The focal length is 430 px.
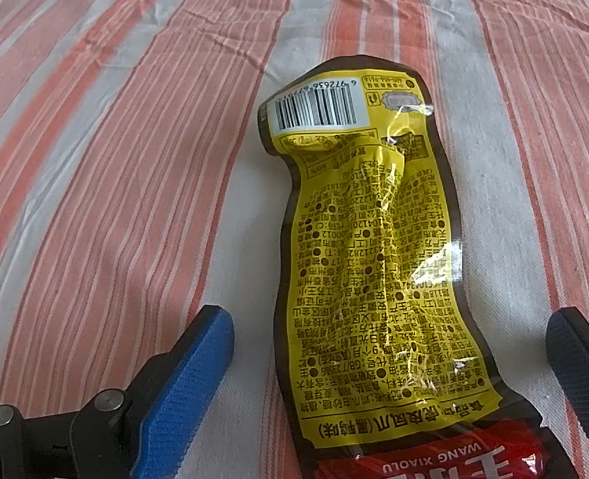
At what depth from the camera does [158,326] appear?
13.1 cm

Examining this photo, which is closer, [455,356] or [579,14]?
[455,356]

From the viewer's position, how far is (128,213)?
0.522ft

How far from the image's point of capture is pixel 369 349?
104mm

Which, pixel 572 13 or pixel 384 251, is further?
pixel 572 13

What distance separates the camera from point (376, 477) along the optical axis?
0.300 feet

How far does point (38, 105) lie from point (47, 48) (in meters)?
0.09

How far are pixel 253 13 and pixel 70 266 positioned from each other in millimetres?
171

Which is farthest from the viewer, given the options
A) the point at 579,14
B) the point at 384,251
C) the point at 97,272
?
the point at 579,14

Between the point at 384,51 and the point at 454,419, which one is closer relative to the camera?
the point at 454,419

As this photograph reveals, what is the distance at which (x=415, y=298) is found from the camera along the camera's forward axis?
0.363 feet

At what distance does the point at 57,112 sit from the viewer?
0.21 metres

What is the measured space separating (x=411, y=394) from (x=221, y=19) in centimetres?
22.5

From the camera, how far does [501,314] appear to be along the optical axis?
11.2cm

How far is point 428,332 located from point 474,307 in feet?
0.07

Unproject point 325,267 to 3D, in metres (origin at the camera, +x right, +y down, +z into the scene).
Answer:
(0.009, 0.008, 0.119)

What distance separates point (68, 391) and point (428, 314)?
0.12m

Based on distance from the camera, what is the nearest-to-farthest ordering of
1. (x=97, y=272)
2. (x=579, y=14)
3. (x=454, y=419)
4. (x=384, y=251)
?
1. (x=454, y=419)
2. (x=384, y=251)
3. (x=97, y=272)
4. (x=579, y=14)

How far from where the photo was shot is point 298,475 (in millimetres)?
101

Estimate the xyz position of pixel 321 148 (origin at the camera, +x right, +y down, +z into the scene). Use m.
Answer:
(0.008, -0.029, 0.136)

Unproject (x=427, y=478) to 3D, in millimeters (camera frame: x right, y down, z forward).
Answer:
(29, 59, 88)

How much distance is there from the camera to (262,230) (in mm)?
143

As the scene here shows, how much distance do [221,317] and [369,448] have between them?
5.2 centimetres
